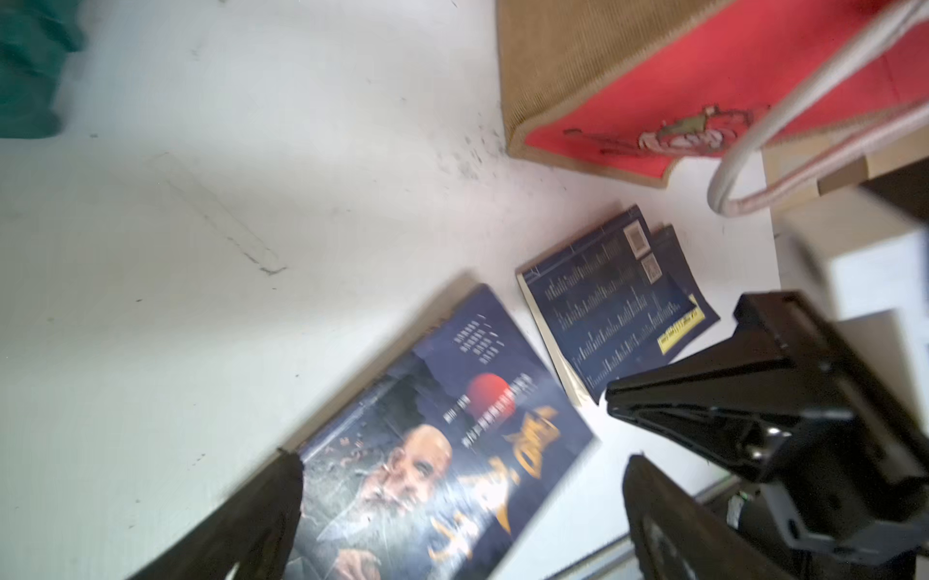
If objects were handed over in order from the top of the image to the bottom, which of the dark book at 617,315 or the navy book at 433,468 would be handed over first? the dark book
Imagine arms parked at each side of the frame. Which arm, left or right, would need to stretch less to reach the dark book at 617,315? right
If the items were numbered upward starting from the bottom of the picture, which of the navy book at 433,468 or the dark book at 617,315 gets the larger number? the dark book
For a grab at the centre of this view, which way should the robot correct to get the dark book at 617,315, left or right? right
